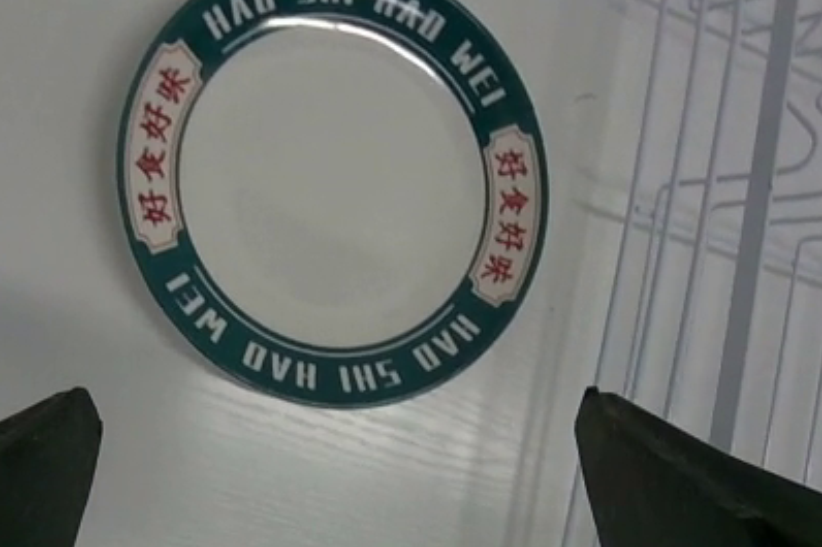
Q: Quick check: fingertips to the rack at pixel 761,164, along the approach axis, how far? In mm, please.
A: 245 millimetres
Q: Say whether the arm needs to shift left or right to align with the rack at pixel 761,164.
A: right
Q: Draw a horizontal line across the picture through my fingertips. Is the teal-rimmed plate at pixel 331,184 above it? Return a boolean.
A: true
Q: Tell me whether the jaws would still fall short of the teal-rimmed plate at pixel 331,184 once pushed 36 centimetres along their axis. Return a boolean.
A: false
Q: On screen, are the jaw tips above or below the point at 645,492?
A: above
